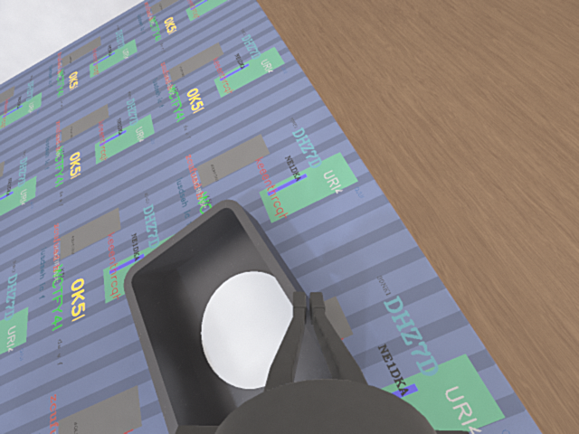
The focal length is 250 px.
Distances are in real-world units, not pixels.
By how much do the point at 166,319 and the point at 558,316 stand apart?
1.266 m

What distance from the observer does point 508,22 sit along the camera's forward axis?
1.327 m

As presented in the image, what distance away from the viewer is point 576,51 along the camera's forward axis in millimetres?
1180

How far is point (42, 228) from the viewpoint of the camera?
306 mm

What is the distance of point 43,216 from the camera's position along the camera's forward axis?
0.313m

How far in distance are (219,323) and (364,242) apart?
0.138 meters

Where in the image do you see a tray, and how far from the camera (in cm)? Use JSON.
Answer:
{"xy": [181, 305], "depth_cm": 22.3}

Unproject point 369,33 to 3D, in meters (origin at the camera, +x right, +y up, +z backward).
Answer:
(0.499, 1.148, -1.544)

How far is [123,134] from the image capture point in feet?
1.083

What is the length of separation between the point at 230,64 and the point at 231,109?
0.078m

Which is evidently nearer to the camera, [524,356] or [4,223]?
[4,223]

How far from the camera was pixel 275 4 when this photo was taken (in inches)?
73.93

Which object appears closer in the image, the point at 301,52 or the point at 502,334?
the point at 502,334

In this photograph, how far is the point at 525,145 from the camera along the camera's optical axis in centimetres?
109.2

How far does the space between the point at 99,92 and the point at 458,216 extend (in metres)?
1.234

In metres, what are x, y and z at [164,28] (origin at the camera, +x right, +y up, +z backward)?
(-0.200, 0.302, -0.396)

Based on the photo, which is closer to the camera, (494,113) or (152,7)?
(152,7)

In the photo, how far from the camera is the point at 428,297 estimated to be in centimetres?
18.2

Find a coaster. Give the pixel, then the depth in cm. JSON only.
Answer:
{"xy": [245, 328], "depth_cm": 19.9}
